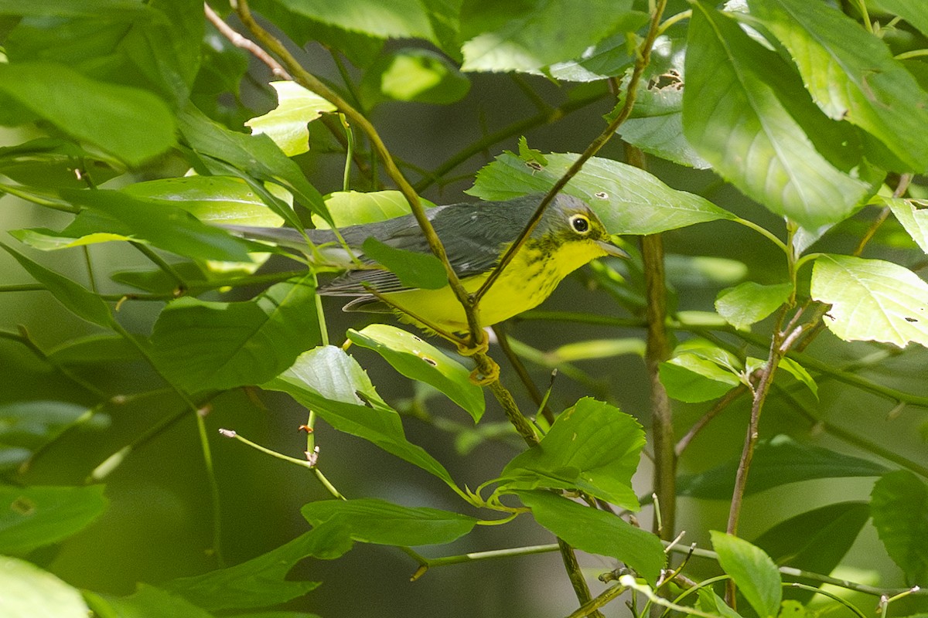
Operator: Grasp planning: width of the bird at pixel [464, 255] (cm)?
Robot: 4.3 centimetres
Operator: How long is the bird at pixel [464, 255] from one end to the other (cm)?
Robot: 13.5 centimetres
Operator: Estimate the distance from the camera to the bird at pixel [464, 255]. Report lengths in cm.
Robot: 41.4 centimetres
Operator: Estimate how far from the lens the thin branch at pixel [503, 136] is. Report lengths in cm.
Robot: 45.8 centimetres
